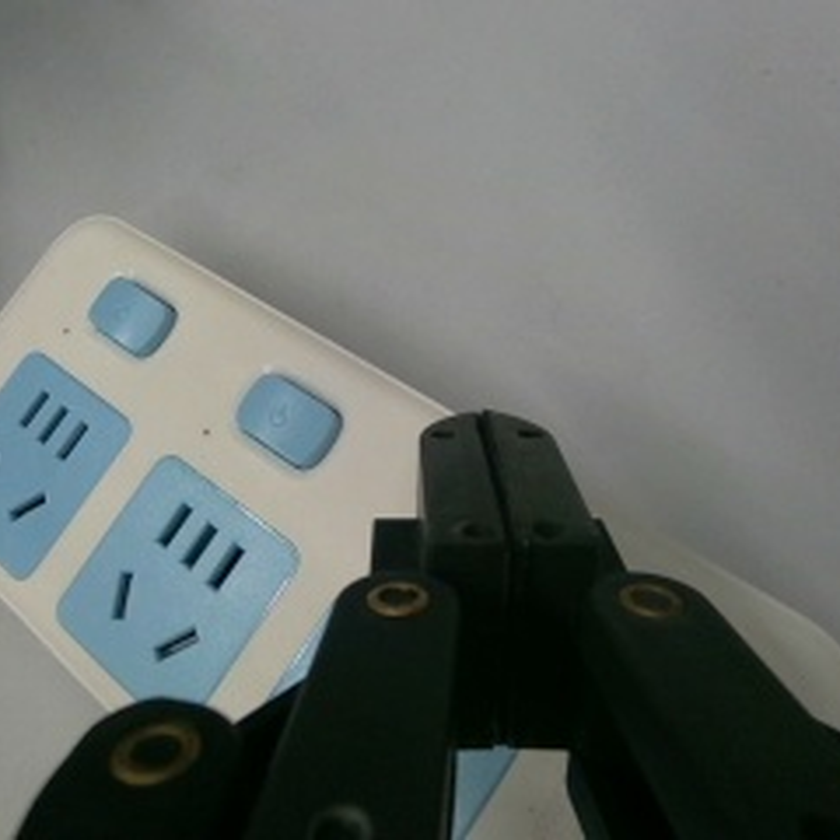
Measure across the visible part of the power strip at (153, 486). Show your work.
Actual size ≈ 6.9 cm
Opposite edges: (42, 640), (278, 315)
Size in pixels = √((278 − 42)² + (640 − 315)²) = 402 px
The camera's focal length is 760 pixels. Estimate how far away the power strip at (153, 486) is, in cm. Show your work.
Depth = focal length × actual size ÷ size in pixels = 760 × 6.9 ÷ 402 = 13.0 cm
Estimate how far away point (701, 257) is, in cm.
14.6
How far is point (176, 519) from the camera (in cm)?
12.8
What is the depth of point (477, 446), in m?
0.093
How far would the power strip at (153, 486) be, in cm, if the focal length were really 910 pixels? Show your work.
Depth = focal length × actual size ÷ size in pixels = 910 × 6.9 ÷ 402 = 15.6 cm
